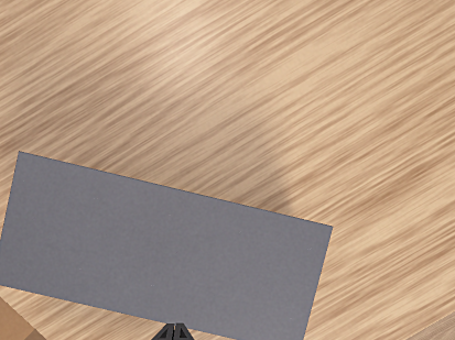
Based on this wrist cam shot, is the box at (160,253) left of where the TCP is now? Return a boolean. True
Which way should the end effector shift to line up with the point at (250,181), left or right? Right!
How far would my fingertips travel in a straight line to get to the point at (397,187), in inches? Looks like 11.9 inches.
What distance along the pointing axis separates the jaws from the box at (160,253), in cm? Something like 9.3 centimeters.
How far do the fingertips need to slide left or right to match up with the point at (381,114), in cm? 20.6 centimeters to the right to line up with the point at (381,114).
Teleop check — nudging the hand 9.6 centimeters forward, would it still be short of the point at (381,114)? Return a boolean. True
